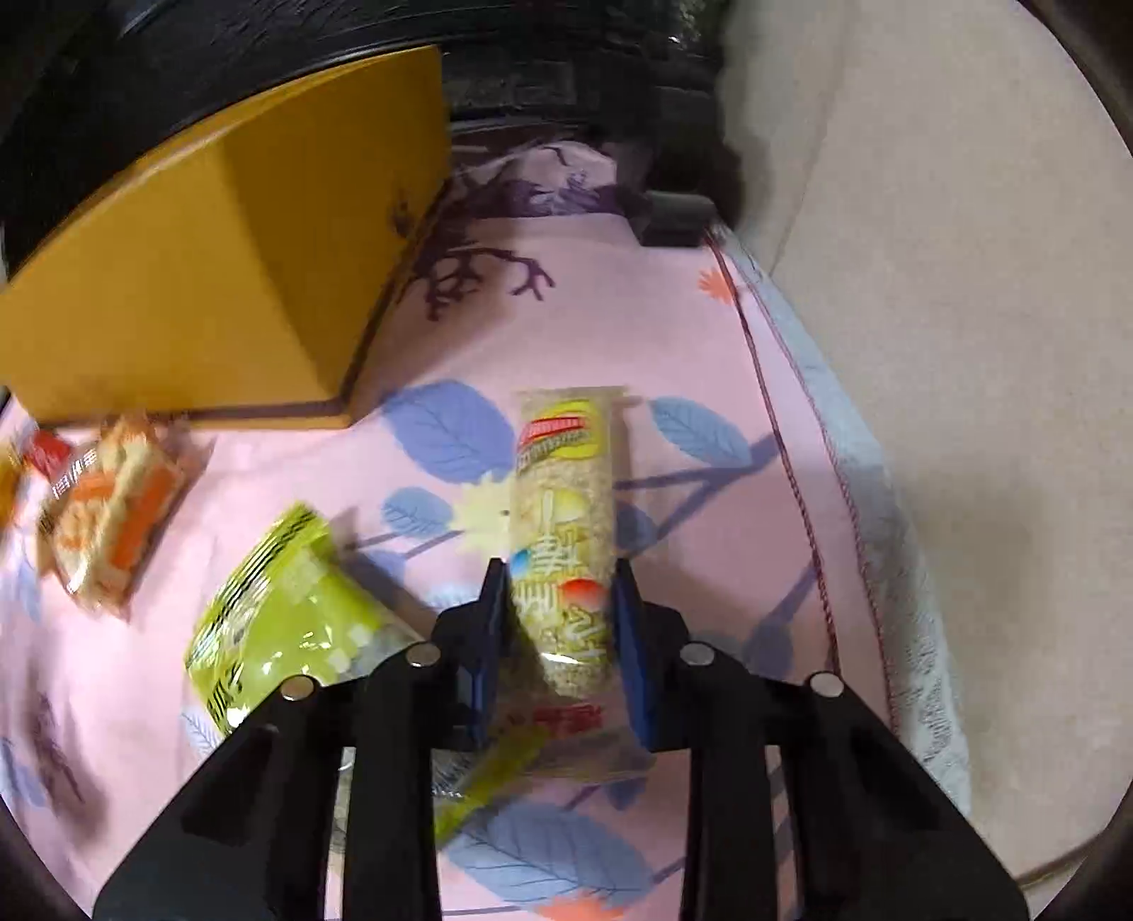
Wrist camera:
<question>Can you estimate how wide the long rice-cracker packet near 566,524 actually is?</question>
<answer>about 2.9cm</answer>
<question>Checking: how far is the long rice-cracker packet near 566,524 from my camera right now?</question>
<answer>about 11.2cm</answer>
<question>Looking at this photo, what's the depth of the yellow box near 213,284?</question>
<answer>about 8.6cm</answer>
